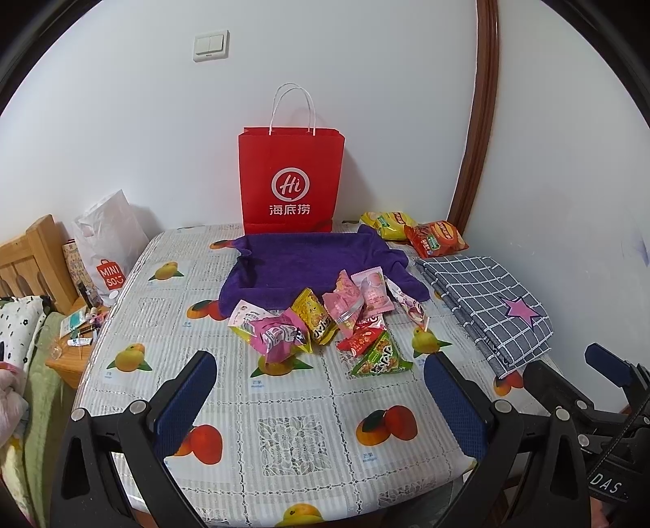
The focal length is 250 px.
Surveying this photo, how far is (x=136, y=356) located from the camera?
1.004 ft

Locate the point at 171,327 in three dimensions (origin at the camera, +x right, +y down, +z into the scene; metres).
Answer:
(-0.255, 0.079, 0.367)

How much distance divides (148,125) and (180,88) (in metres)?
0.131

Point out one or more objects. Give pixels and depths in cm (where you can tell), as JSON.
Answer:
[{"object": "small bedside shelf", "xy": [72, 360]}, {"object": "counter", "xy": [284, 431], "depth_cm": 25.9}, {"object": "green triangular packet", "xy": [380, 358], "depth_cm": 31.5}, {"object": "snacks", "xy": [325, 321], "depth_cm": 37.7}, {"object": "folded checked cloth", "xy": [488, 301], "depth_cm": 44.7}, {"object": "purple towel", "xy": [301, 260], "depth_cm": 54.9}]

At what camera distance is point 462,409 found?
0.230 feet

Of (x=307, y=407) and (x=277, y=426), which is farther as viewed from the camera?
(x=307, y=407)

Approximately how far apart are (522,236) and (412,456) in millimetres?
660

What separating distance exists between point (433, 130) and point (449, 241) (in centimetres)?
35.3

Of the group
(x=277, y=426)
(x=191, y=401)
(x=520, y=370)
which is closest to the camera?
(x=191, y=401)

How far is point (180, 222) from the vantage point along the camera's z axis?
645mm

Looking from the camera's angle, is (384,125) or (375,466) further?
(384,125)

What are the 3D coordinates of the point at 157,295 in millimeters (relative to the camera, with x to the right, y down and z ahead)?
(-327, 29, 421)

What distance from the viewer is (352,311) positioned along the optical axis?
1.234 ft

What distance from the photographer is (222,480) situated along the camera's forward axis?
0.643 ft

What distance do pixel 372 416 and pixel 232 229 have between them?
58.8 centimetres

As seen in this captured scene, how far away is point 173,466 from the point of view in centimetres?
19.3

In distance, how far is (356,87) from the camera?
50.0 centimetres

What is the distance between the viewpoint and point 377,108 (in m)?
0.547
